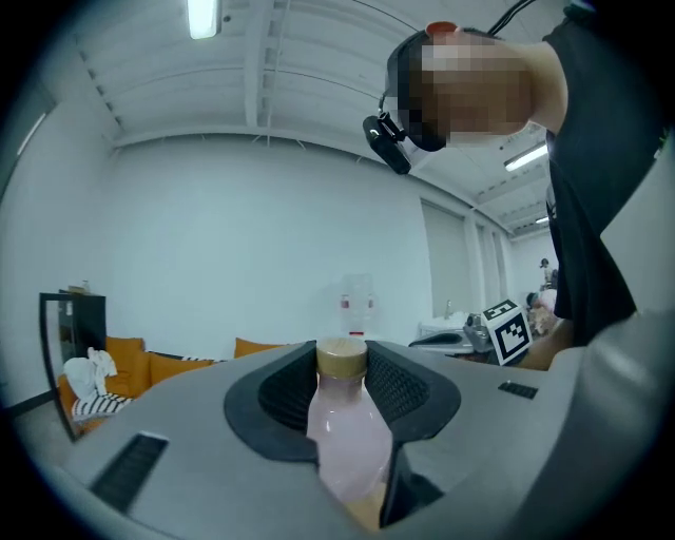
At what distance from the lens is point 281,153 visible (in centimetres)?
147.8

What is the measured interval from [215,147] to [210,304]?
163.9 cm

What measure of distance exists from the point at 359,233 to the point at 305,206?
61.3 centimetres

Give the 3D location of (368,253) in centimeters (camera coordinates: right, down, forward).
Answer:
(32.7, -13.3, 163.9)

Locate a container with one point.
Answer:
(343,422)

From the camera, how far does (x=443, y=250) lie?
237.5 centimetres

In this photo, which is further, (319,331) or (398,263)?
(398,263)

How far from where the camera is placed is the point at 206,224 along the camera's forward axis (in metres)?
1.132

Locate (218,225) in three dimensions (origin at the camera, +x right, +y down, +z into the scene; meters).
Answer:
(-1.028, -0.358, 1.173)

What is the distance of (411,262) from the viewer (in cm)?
184.4

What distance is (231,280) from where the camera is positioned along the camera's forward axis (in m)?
1.154

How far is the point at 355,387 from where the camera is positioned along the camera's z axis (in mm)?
86

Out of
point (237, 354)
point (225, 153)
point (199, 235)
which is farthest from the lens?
point (225, 153)

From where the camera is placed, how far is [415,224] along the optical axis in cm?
198.2

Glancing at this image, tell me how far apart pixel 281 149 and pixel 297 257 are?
4.156 ft

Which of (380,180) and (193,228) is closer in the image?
(193,228)

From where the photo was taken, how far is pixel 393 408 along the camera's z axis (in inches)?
2.45

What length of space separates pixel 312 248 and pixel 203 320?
3.678 ft
